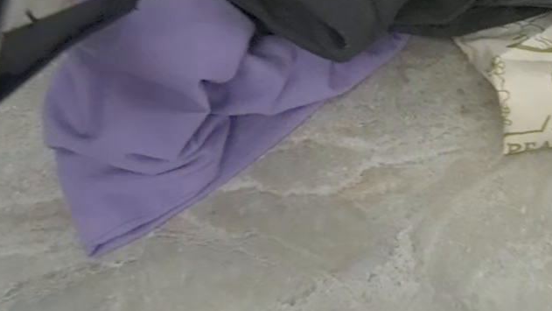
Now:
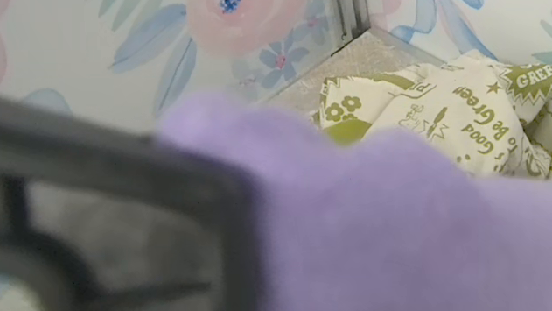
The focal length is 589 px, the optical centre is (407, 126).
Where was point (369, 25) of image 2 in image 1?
out of view
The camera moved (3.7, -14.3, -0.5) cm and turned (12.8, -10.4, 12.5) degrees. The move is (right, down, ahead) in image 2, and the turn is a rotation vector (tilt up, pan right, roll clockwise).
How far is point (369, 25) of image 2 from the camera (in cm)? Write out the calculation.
In image 1: out of view, so can't triangulate
Depth by eye ~ 72.6 cm
